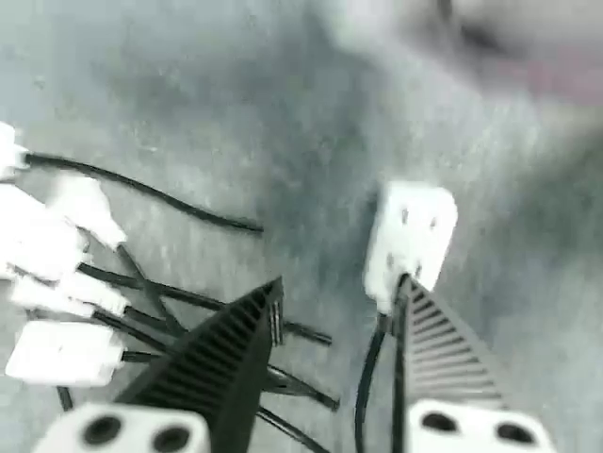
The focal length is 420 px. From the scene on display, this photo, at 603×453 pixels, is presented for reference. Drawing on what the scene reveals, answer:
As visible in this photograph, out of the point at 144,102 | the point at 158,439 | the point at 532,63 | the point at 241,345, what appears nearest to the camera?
the point at 158,439

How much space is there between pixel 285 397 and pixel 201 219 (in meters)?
0.106

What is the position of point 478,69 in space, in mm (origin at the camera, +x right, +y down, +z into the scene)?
(70, -62, 168)

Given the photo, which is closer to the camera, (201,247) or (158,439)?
(158,439)

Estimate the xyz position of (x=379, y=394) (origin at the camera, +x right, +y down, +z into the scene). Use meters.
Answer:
(0.040, 0.086, 0.220)

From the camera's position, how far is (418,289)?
11.0 centimetres

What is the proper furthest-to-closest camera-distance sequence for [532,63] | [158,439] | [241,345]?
[532,63], [241,345], [158,439]

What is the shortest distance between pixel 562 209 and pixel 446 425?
0.145 meters

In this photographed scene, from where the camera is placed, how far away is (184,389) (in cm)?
8.5

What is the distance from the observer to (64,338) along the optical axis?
0.716ft

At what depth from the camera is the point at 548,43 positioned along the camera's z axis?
0.532 feet

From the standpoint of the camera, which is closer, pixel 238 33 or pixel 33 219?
pixel 238 33

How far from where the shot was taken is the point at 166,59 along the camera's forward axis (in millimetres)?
181

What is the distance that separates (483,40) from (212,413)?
161 mm

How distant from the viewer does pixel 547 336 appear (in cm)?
19.8

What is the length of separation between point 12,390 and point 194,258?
15.3 centimetres

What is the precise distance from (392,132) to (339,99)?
0.026 meters

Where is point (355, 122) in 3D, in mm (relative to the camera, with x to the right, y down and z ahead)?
(23, -44, 181)

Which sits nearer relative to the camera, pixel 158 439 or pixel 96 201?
pixel 158 439

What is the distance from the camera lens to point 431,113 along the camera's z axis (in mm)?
176

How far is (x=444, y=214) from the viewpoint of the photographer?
0.571 feet

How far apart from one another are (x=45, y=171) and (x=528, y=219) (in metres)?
0.223

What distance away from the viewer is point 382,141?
18.2 centimetres
